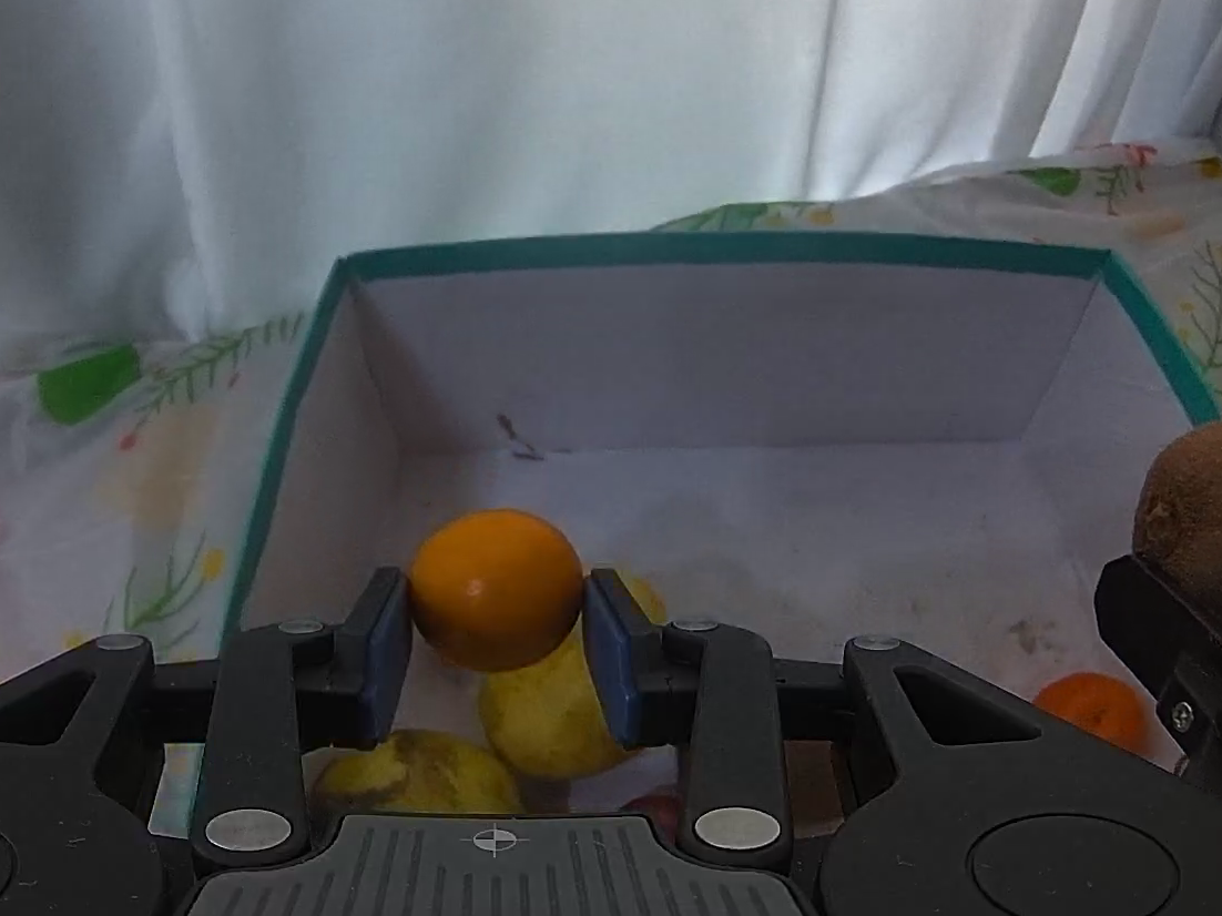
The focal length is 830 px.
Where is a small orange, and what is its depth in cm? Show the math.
Location: (498, 579)
Edges: (489, 510), (504, 670)
Span in the image = sqrt((504 - 489)^2 + (670 - 510)^2) = 161 px
True span: about 2.8 cm
Depth = focal length * true span / span in the image = 830 * 2.8 / 161 = 14.4 cm
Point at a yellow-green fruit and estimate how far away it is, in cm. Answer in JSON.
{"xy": [418, 770], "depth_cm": 20.5}
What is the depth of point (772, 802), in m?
0.064
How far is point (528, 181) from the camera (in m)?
0.404
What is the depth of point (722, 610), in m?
0.286
